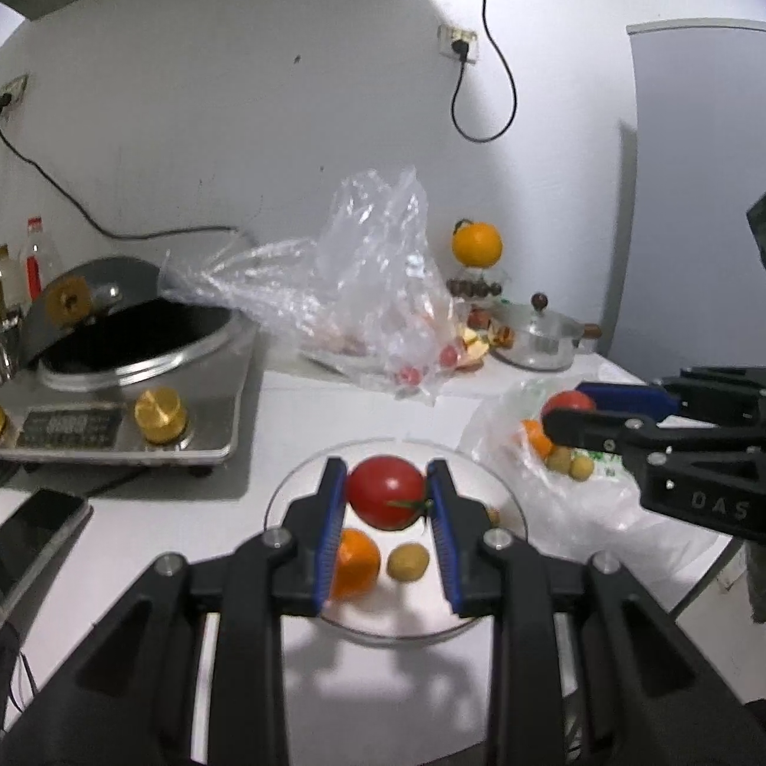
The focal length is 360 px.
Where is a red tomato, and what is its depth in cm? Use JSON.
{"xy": [385, 487], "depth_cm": 10.9}
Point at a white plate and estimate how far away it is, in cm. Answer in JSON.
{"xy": [391, 612], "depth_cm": 18.3}
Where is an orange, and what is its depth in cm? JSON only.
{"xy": [476, 242], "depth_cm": 60.4}
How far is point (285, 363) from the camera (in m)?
0.506
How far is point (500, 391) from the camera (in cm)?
46.1
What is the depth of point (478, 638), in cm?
17.1
